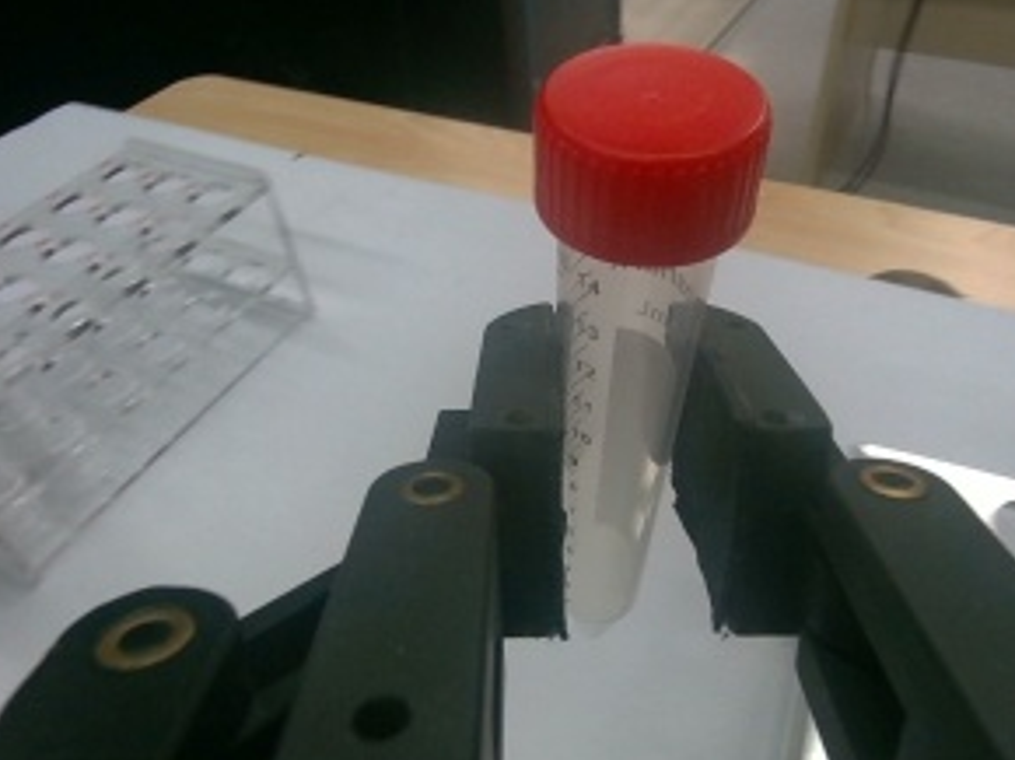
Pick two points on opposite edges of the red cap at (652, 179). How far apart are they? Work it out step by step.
True size ≈ 1.9 cm
Edge pixels: (652, 47), (652, 264)
Size in pixels = 264 − 47 = 217 px
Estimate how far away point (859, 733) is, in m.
0.067
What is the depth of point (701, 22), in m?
2.310
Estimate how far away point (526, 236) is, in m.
0.385
